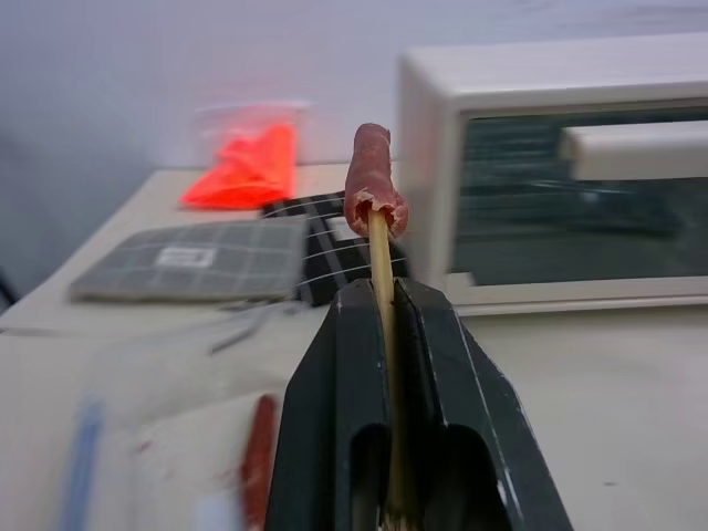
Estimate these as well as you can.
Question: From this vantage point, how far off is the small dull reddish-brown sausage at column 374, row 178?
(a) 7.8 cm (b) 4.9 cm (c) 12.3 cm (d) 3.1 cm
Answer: (c) 12.3 cm

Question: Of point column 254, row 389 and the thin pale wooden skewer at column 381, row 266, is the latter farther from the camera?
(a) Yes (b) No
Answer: (b) No

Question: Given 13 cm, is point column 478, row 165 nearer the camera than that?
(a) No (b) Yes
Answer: (a) No

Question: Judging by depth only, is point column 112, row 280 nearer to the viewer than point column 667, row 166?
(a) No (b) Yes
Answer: (a) No

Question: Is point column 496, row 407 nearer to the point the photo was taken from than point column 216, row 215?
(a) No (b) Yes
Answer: (b) Yes

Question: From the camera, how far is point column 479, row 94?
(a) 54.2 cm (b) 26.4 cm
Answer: (b) 26.4 cm

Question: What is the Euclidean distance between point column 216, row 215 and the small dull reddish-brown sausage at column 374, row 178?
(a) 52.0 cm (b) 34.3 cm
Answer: (a) 52.0 cm

